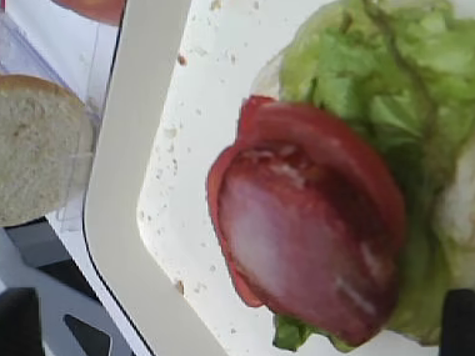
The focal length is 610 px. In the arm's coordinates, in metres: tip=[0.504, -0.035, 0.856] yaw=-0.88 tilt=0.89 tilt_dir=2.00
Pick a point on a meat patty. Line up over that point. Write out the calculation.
Meat patty: pixel (308, 244)
Where the gripper would land: (331, 303)
Error right in the image ≈ -0.006 m
Error up in the image ≈ 0.013 m
Image right, in the arm's axes = (cos(yaw), sin(yaw)) = (cos(-0.88), sin(-0.88)) = (0.637, -0.771)
Image up, in the arm's axes = (-sin(yaw), cos(yaw)) = (0.771, 0.637)
Move = error right · image right + error up · image up = -0.006 · (0.637, -0.771) + 0.013 · (0.771, 0.637) = (0.006, 0.013) m
Goal = tip + move = (0.504, -0.035) + (0.006, 0.013) = (0.510, -0.022) m
Distance to move = √(0.006² + 0.013²) = 0.014 m
Already lined up (within 0.02 m)? 0.014 < 0.02, so yes
